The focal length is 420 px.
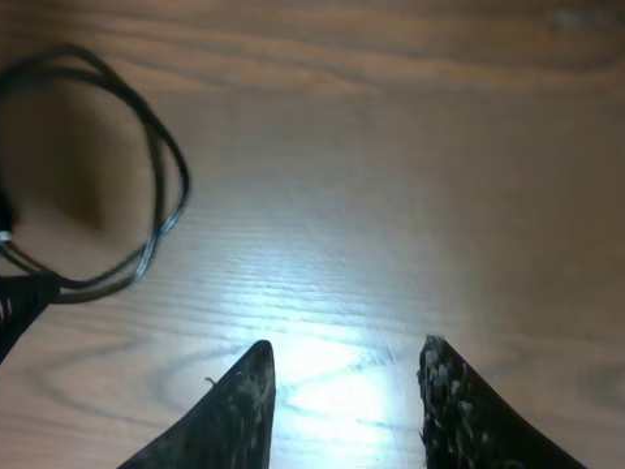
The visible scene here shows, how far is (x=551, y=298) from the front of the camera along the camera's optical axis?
0.281 meters

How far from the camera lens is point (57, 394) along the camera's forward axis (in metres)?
0.347

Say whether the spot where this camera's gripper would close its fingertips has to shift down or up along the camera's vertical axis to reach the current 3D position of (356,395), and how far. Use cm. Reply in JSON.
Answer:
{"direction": "down", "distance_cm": 8.6}

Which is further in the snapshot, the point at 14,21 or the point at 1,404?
the point at 1,404

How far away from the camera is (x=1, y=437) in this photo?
36.3 cm

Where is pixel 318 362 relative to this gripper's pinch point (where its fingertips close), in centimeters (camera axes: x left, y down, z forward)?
(0.1, 6.1, 21.9)

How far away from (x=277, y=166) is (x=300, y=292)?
9.0 cm

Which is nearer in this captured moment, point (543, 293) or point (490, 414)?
point (490, 414)

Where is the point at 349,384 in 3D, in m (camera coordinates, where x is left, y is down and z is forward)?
(-0.028, 0.112, 0.314)

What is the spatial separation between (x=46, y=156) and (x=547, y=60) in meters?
0.338

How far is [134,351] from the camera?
33.0 cm

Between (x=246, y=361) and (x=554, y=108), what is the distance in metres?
0.258

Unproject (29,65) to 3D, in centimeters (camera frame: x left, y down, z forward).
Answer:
(18.8, -11.2, 29.1)

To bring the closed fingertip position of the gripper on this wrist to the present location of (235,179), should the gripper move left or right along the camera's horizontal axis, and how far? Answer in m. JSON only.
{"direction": "left", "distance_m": 0.058}

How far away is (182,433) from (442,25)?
0.874ft

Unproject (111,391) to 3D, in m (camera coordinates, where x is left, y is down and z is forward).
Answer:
(0.157, 0.123, 0.340)

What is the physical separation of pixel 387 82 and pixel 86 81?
0.652 ft

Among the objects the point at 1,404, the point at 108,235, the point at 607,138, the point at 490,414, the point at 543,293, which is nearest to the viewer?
the point at 490,414

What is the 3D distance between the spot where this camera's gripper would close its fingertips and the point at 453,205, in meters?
0.209

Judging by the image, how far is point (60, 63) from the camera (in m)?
0.288

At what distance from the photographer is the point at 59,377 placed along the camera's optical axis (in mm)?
343

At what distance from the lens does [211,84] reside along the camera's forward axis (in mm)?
279

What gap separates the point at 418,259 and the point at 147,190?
19.3 cm

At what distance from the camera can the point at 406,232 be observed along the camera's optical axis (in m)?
0.284

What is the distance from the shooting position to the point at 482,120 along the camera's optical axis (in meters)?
0.262

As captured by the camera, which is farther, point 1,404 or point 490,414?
point 1,404

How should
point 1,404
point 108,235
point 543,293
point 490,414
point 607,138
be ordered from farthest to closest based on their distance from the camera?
1. point 1,404
2. point 108,235
3. point 543,293
4. point 607,138
5. point 490,414
